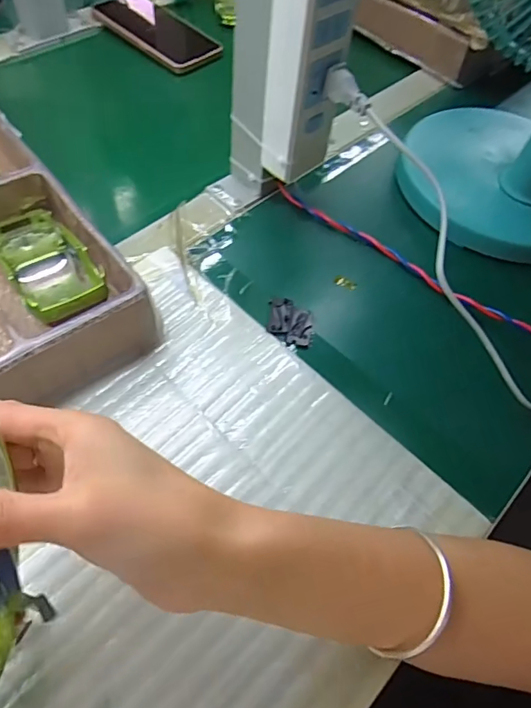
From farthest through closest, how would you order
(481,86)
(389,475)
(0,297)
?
(481,86) > (0,297) > (389,475)

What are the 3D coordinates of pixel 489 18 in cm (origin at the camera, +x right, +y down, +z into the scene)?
(18.5, -27.7, 40.3)

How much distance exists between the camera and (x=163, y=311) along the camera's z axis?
36.3 centimetres

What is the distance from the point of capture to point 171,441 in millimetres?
308

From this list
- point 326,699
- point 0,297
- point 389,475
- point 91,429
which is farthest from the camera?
point 0,297

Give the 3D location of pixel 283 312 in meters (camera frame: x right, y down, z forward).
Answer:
(0.013, -0.031, 0.371)

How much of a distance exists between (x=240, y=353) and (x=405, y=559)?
18.0 cm

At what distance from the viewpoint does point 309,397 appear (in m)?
0.33

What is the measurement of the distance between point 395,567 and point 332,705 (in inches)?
3.68

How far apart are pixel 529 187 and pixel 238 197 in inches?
10.01

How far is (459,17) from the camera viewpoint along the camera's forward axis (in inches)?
20.83

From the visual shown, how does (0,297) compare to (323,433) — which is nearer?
(323,433)

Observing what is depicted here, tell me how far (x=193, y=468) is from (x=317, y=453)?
78mm

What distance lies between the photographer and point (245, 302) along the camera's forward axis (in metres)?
0.38

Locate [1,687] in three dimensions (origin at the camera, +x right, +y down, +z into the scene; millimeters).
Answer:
(-128, 161, 236)

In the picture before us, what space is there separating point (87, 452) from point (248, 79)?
305 mm

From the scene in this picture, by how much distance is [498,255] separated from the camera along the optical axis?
42.9 cm

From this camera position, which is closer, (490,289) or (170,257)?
(170,257)

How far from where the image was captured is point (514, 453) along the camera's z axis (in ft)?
1.05

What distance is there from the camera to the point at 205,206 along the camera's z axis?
0.43 meters

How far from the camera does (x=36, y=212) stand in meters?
0.39

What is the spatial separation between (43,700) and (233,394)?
7.46 inches

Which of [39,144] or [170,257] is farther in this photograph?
[39,144]
